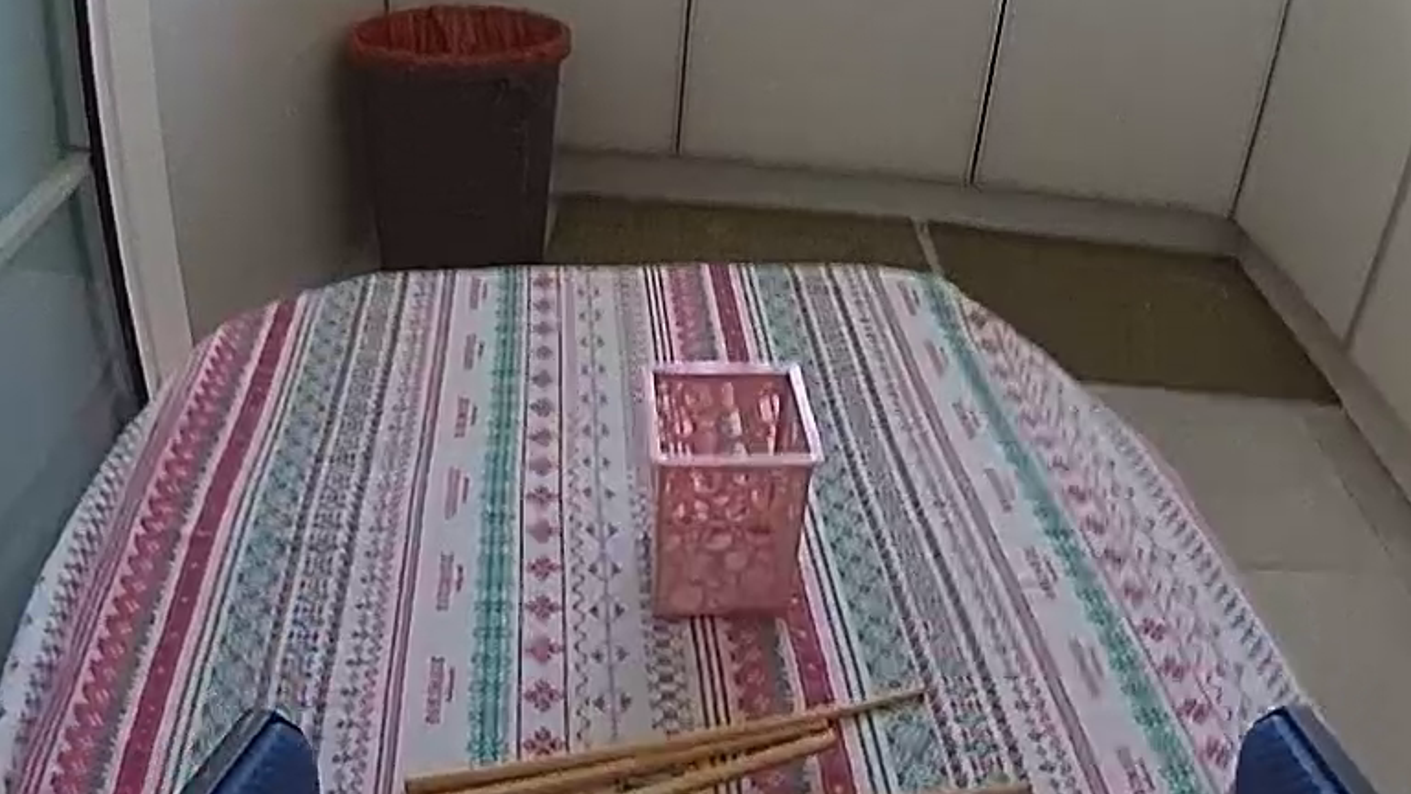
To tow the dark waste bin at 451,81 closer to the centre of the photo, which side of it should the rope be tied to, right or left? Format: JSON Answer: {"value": "right"}
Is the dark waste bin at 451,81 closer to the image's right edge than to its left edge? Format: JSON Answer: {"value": "no"}
